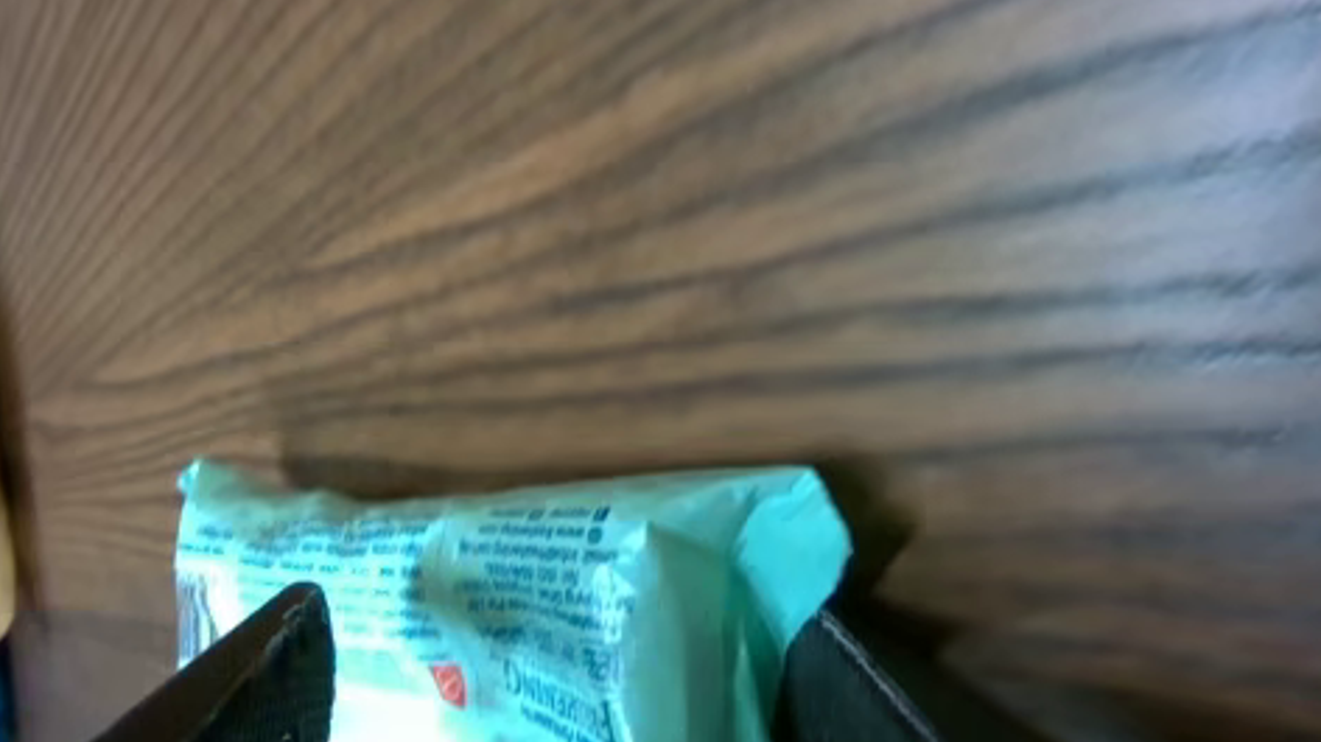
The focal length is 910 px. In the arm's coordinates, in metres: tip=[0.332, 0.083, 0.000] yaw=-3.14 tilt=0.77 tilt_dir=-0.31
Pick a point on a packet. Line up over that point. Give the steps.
Packet: at (510, 617)
Going straight down, the gripper lands at: (557, 637)
Offset right in the image ≈ -0.008 m
Offset up in the image ≈ -0.002 m
Image right, in the arm's axes = (cos(yaw), sin(yaw)) = (cos(-3.14), sin(-3.14)) = (-1.000, -0.002)
Image up, in the arm's axes = (-sin(yaw), cos(yaw)) = (0.002, -1.000)
Move = offset right · image right + offset up · image up = -0.008 · (-1.000, -0.002) + (-0.002) · (0.002, -1.000) = (0.008, 0.002) m
Target = tip + move = (0.332, 0.083) + (0.008, 0.002) = (0.340, 0.085) m
Distance to move = √(0.008² + 0.002²) = 0.008 m
Lined up to begin with (within 0.02 m)? 0.008 < 0.02, so yes
